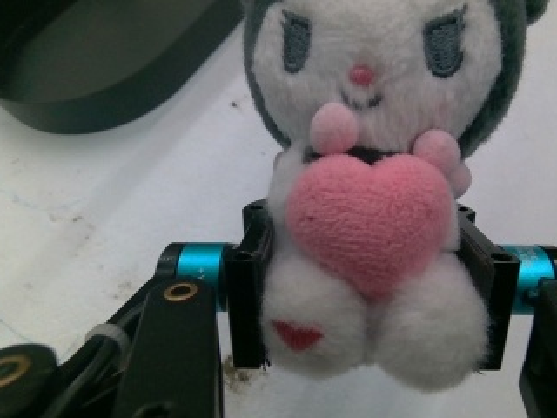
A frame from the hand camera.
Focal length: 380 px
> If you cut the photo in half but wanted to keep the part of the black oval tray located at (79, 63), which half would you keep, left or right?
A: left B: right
A: left
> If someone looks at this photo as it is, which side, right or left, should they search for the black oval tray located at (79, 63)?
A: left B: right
A: left
